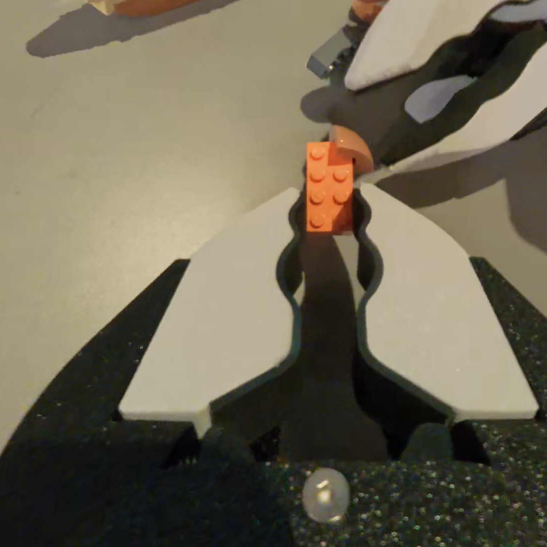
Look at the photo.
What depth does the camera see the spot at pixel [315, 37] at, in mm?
188
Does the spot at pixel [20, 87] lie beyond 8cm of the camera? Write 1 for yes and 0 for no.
1
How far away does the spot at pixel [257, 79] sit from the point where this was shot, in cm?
17
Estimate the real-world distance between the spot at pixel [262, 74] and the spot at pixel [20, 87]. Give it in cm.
9
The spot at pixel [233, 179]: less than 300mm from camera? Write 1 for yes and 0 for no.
1
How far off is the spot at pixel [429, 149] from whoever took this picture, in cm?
14
